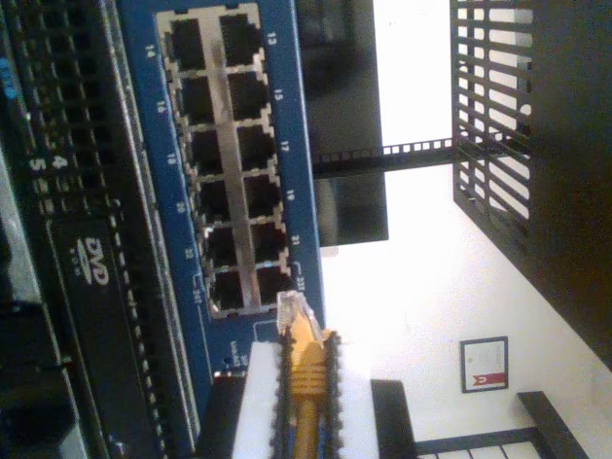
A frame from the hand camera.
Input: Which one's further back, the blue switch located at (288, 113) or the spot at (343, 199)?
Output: The spot at (343, 199).
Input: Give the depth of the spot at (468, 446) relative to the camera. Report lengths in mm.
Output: 4406 millimetres.
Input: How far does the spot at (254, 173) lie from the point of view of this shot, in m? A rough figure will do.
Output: 0.17 metres.
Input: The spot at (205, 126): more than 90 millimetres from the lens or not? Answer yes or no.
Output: Yes.
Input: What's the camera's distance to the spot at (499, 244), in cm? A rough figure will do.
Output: 50 centimetres.
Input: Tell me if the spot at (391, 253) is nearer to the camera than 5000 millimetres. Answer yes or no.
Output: Yes.
